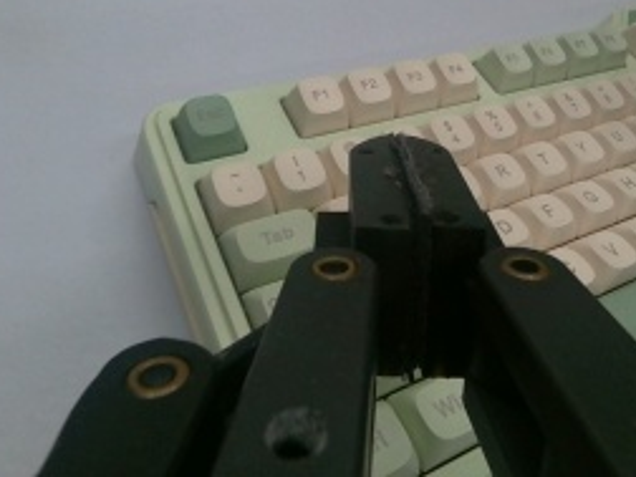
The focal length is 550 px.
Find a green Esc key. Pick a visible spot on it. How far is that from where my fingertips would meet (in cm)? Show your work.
Where the fingertips would meet: at (386, 184), depth ~ 11.2 cm
Green Esc key: at (205, 127), depth ~ 16.4 cm
Forward = object depth - fingertip depth = 16.4 - 11.2 = 5.2 cm
Right of the fingertips ~ -5.0 cm
Down from the fingertips ~ -1.6 cm
Total distance = sqrt(forward**2 + right**2 + down**2) = sqrt(5.2**2 + (-5.0)**2 + (-1.6)**2) = 7.4 cm
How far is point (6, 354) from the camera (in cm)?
14.8
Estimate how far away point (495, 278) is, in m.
0.071
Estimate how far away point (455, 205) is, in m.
0.084
